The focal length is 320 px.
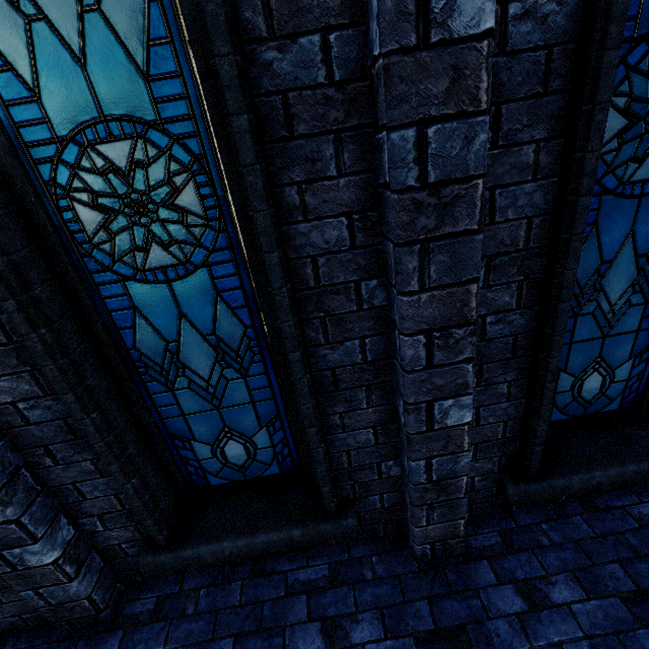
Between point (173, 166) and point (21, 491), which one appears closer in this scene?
point (173, 166)

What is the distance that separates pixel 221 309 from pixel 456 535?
2.54 meters

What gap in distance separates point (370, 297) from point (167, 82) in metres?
1.50

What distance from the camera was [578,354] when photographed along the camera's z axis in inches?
101

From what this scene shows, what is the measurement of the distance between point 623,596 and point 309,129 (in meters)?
3.71

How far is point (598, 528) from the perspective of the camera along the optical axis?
8.96 ft

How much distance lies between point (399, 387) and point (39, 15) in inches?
101

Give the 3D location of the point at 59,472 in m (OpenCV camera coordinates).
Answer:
(-1.88, 1.04, 2.29)

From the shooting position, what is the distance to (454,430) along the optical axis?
209 cm

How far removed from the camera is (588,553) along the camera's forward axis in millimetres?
2592

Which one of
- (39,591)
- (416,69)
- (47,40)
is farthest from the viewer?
(39,591)

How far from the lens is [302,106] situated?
1.49 meters

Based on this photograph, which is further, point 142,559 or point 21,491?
point 142,559

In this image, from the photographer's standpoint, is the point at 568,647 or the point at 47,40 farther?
the point at 568,647

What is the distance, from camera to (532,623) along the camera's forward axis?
228cm

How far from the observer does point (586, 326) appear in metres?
2.45

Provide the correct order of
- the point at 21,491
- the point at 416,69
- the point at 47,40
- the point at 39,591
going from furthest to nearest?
the point at 39,591 → the point at 21,491 → the point at 47,40 → the point at 416,69

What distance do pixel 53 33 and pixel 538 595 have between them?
447 cm

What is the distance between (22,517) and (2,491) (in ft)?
0.80

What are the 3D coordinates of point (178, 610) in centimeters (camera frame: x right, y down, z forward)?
(-120, 237, 268)

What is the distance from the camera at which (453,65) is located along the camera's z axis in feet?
4.09

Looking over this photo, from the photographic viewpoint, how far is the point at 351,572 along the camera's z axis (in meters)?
2.73

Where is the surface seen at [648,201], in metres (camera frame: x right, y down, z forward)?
(2.07, -0.79, 2.07)
